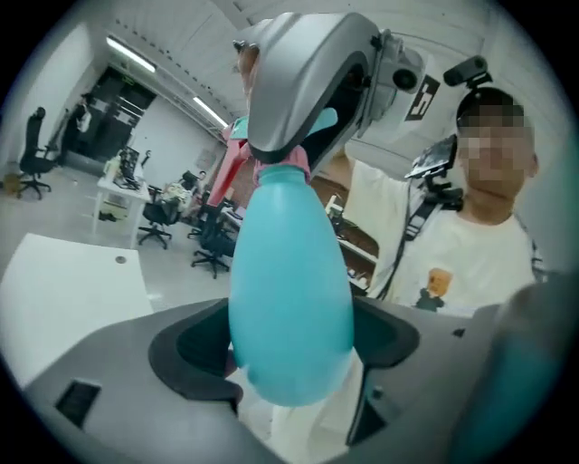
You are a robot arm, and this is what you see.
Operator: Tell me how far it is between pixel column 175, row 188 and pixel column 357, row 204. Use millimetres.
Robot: My estimate is 2458 millimetres.
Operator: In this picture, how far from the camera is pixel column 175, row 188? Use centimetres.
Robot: It's about 170.8 centimetres away.
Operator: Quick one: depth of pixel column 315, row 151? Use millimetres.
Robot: Close to 95 millimetres.
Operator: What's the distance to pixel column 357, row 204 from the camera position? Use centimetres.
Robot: I'd estimate 34.1 centimetres.
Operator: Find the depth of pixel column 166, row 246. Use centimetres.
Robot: Somewhere near 197.6 centimetres.
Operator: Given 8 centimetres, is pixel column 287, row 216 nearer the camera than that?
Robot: yes
